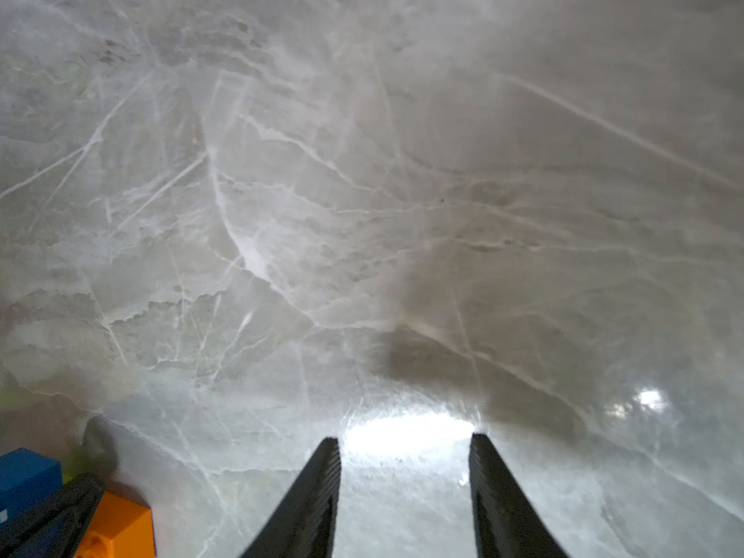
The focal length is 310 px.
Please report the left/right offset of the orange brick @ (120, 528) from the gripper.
0.142 meters left
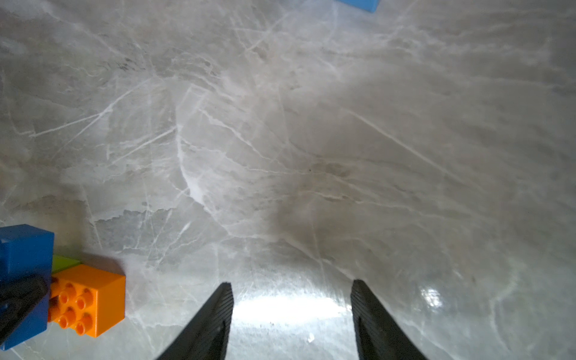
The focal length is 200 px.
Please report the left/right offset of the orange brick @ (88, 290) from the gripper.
0.136 meters left
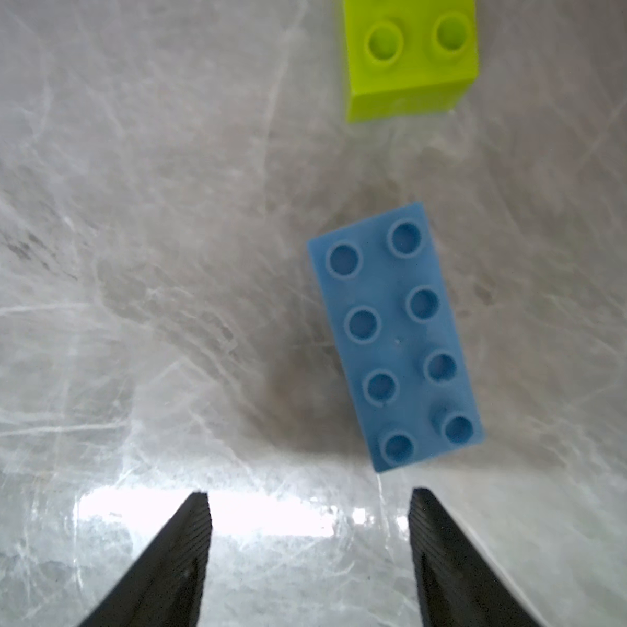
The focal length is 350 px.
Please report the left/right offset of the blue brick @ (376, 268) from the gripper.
0.018 meters right
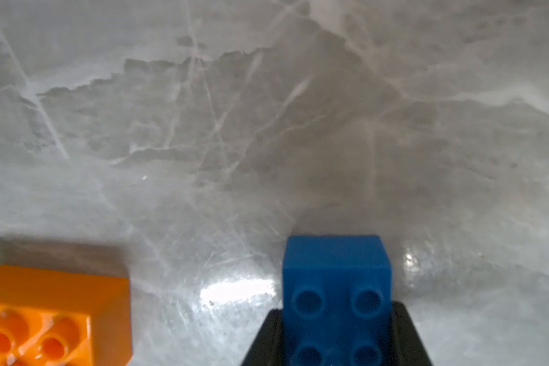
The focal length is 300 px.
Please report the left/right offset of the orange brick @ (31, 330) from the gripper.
0.090 meters left
